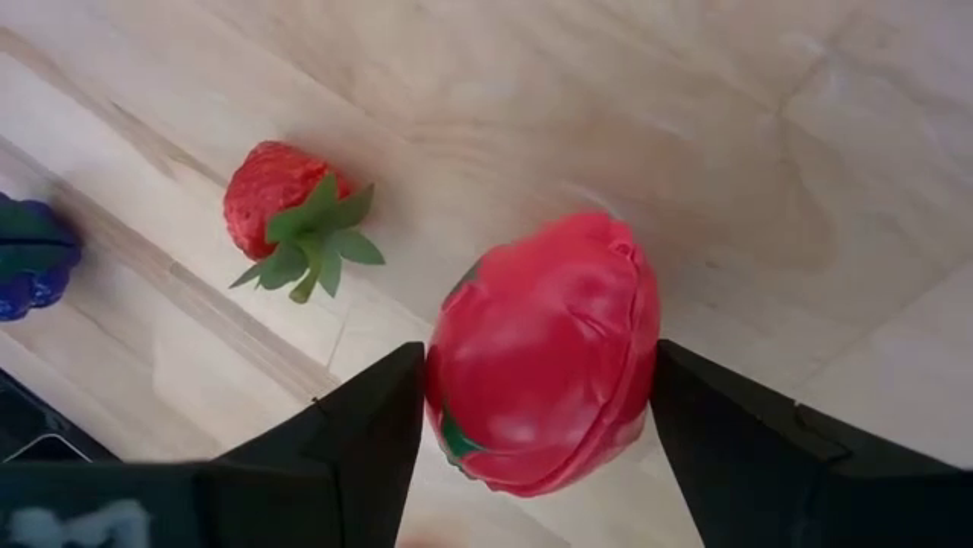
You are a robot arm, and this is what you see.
[request] Suppose the round red toy fruit at (549,373) got nudged directly toward the small strawberry at (282,206). Would it move to the left or right in the image?
[reply] Left
[request] If you extend the line from the small strawberry at (282,206) through the round red toy fruit at (549,373) beyond the round red toy fruit at (549,373), does it keep heading left or right horizontally?
[reply] Right
